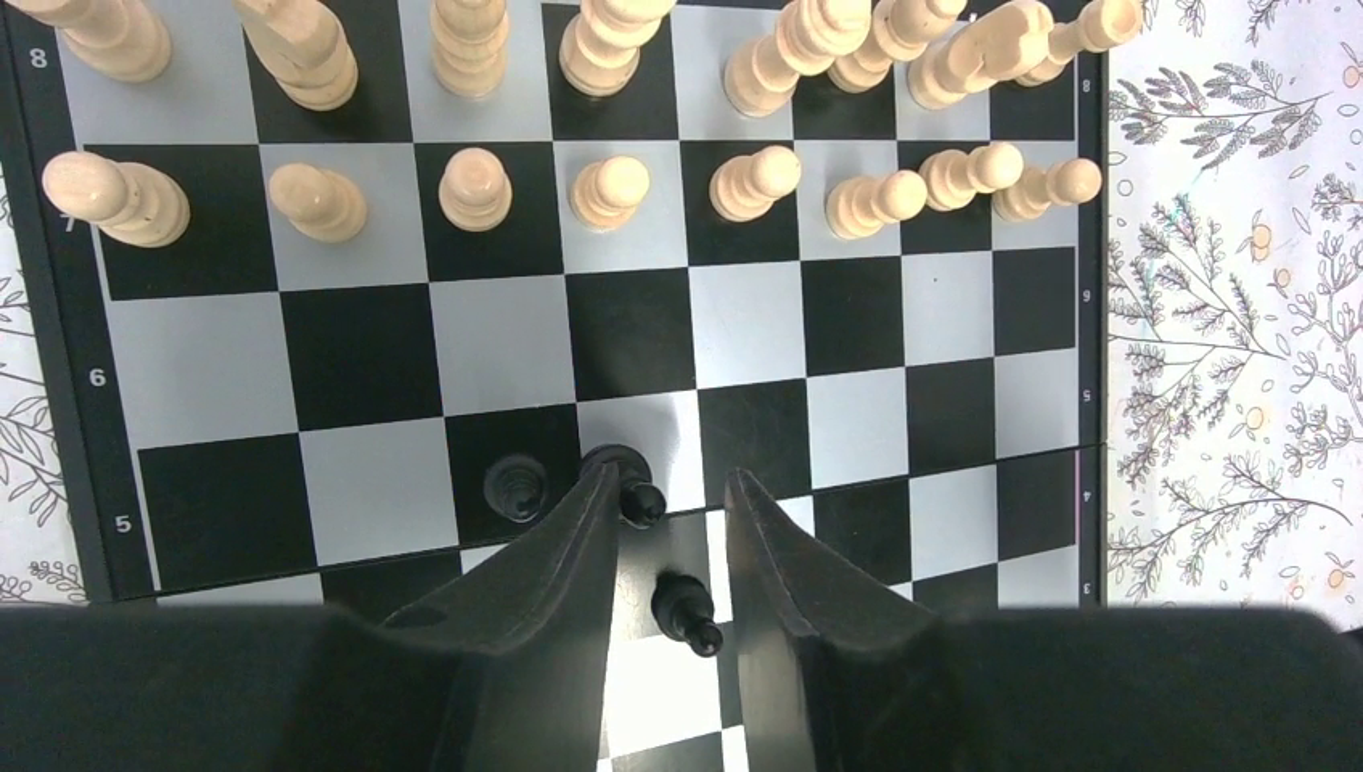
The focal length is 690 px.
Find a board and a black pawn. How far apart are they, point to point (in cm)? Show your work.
Board: at (299, 381), depth ≈ 15.4 cm
Black pawn: at (683, 603), depth ≈ 17.9 cm
Gap across the image ≈ 10.3 cm
Depth gap = 17.9 - 15.4 = 2.5 cm
Distance = √(gap across the image² + depth gap²) = √(10.3² + 2.5²) = 10.6 cm
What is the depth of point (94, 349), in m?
0.143
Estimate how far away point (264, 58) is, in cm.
12.8
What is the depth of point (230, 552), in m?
0.154
